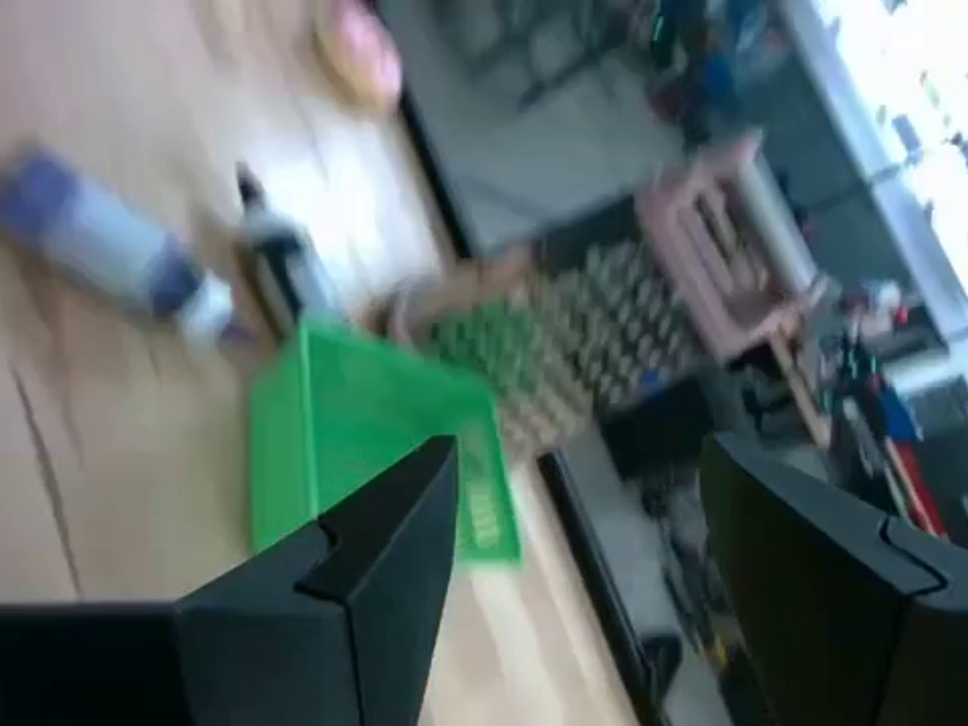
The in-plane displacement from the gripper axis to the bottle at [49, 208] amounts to 20 cm left and 2 cm up.
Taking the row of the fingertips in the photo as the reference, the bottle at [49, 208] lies above it.
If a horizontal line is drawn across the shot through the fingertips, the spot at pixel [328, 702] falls below it.
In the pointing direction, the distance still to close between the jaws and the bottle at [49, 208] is 16 cm.
